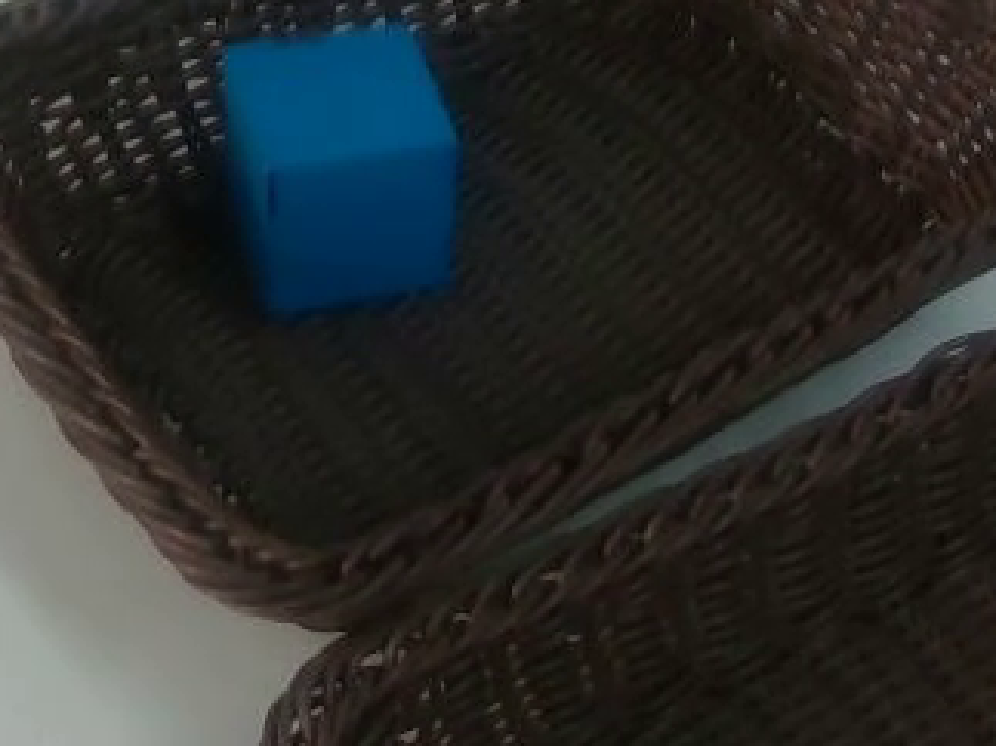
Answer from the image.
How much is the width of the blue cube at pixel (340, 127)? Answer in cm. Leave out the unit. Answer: 5.7
